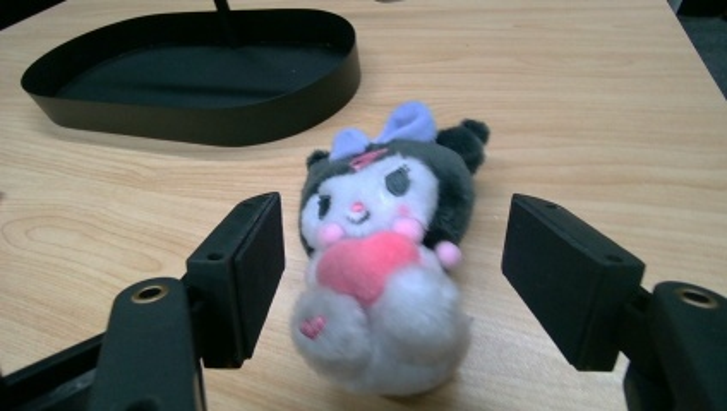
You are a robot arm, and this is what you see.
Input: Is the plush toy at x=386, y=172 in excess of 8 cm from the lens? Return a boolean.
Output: True
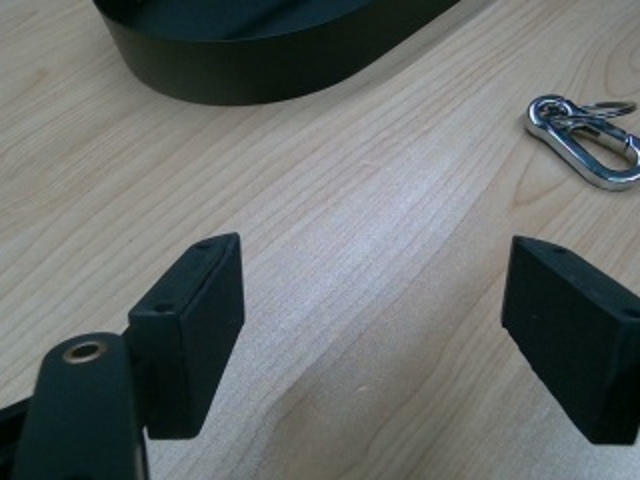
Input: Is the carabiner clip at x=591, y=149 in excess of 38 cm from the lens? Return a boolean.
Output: False
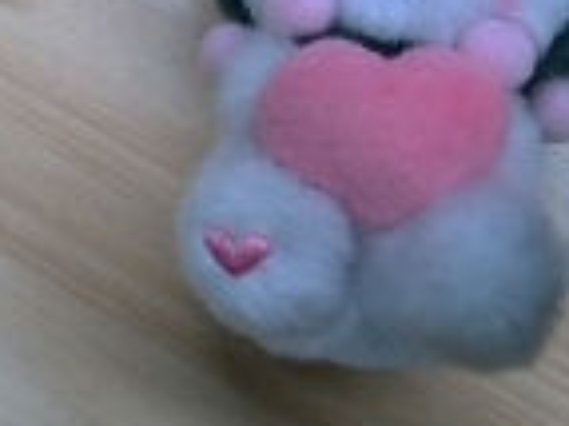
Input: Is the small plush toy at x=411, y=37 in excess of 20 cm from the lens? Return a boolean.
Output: False
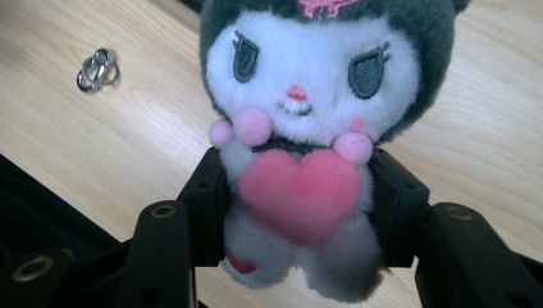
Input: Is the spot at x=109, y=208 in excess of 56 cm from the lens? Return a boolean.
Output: False
